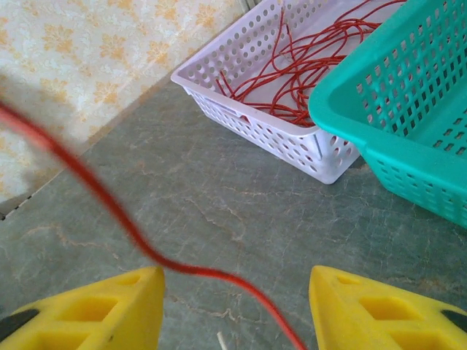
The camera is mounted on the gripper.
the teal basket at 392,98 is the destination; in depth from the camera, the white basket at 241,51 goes closer
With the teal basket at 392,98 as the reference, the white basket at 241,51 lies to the left in the picture.
